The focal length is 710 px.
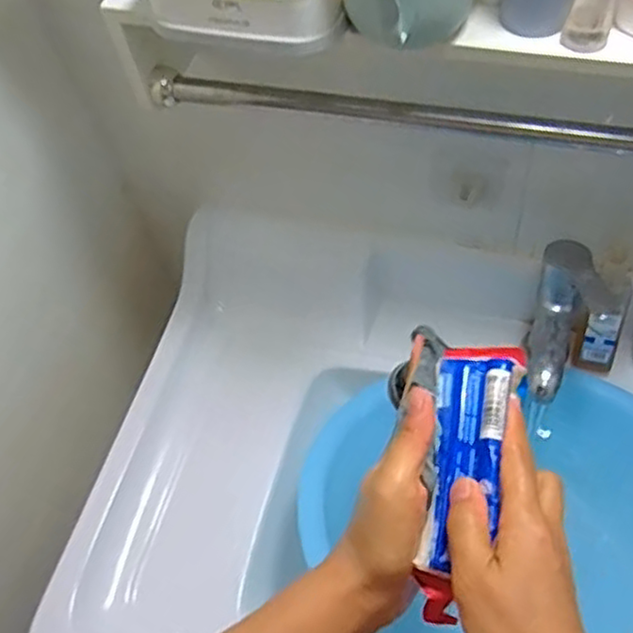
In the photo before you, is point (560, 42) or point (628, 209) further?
point (628, 209)

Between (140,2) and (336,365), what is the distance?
0.401 m

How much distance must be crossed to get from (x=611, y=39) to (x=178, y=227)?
0.517m

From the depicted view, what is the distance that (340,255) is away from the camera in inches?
29.95

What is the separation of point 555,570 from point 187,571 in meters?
0.437

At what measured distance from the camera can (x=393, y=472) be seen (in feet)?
1.140

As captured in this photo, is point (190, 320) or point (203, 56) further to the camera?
point (190, 320)

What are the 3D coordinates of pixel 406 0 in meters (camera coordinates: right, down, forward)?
(0.052, -0.178, 0.400)

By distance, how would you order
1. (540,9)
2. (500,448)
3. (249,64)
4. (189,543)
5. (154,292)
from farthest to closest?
(154,292) → (189,543) → (249,64) → (540,9) → (500,448)

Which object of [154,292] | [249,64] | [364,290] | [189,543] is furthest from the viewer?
[154,292]

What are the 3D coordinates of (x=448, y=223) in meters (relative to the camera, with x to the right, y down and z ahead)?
(0.136, -0.094, 0.712)

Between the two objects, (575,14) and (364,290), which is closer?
(575,14)

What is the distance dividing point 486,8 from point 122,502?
53.1 centimetres

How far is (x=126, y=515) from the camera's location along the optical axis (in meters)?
0.680

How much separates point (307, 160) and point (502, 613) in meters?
0.557

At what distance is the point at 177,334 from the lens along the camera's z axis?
2.545 feet

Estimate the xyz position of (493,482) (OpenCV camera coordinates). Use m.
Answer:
(0.091, 0.086, 0.354)

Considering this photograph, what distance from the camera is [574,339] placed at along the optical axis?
0.689 m

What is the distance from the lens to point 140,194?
2.563ft

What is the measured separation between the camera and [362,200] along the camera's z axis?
0.751 m

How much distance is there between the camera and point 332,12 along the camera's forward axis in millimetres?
441

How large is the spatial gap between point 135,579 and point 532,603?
1.473ft

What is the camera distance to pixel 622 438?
645mm
